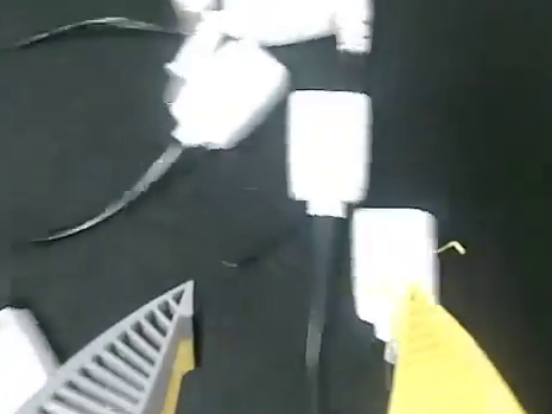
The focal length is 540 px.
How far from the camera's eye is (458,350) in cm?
10.8

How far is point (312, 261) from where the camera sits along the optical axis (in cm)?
26.2

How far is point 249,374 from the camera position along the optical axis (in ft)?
0.831

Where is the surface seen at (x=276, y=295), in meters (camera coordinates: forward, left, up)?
(0.260, 0.000, -0.043)

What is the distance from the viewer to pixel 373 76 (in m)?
0.281

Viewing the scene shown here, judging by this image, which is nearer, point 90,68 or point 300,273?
point 300,273

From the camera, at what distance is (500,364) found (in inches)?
9.68

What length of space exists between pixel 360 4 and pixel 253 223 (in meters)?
0.122

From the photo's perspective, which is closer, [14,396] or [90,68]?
[14,396]

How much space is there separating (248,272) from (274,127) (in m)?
0.076

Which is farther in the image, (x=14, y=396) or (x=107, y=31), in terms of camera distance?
(x=107, y=31)

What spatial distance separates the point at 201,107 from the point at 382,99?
9.1 centimetres

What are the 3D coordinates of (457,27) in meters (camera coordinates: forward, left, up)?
(0.282, -0.090, 0.090)

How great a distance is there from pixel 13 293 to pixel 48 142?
84mm

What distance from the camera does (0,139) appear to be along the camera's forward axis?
29.5cm

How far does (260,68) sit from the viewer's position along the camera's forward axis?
26.5 centimetres

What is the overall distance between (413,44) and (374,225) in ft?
0.324

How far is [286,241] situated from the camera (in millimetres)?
266

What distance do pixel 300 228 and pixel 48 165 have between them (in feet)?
0.470

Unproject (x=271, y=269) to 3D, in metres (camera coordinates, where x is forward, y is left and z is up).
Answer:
(0.263, 0.002, -0.031)

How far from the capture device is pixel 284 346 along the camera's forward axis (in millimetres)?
254
